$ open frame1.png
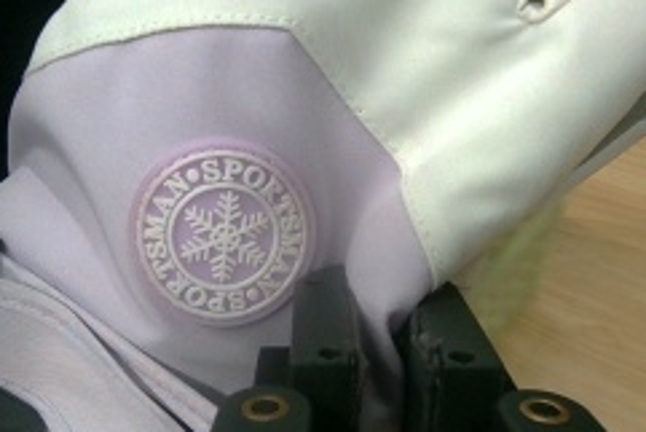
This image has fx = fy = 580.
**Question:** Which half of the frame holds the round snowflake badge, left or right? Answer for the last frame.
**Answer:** left

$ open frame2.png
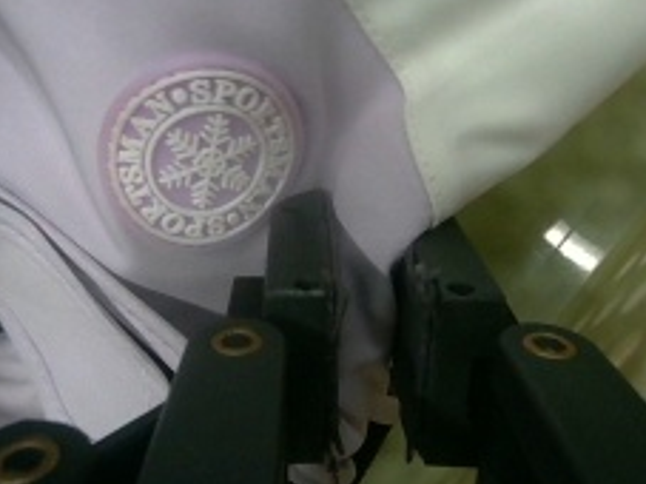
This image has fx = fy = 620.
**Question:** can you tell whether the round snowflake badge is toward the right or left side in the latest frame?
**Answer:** left

